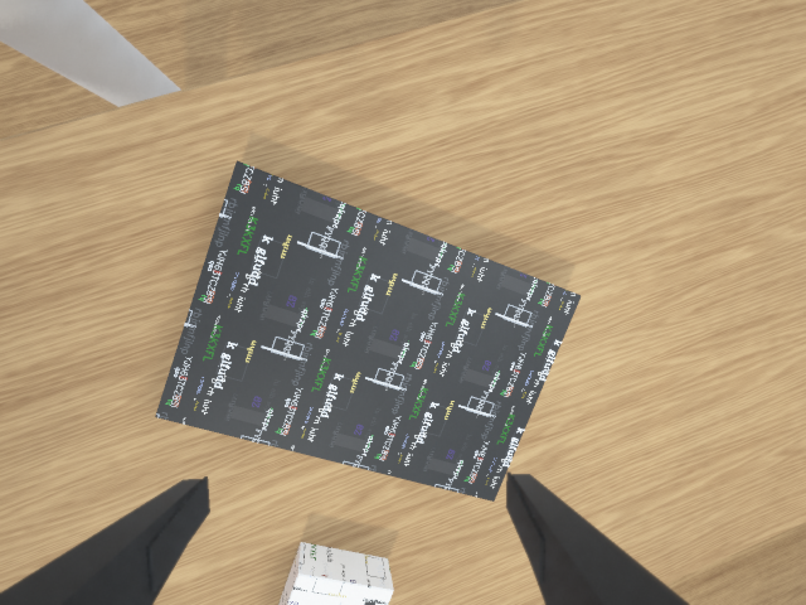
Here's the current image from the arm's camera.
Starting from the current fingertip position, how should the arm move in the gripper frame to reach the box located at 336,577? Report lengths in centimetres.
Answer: 3.2 cm left, 17.0 cm down, 17.6 cm forward.
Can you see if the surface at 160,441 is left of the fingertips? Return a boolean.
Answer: True
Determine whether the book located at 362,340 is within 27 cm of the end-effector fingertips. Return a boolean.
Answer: True
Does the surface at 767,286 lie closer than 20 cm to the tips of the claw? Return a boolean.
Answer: False
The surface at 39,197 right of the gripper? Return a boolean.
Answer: False
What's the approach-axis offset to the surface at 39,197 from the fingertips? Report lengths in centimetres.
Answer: 16.3 cm.
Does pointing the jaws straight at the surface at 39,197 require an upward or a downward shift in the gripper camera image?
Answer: Up.
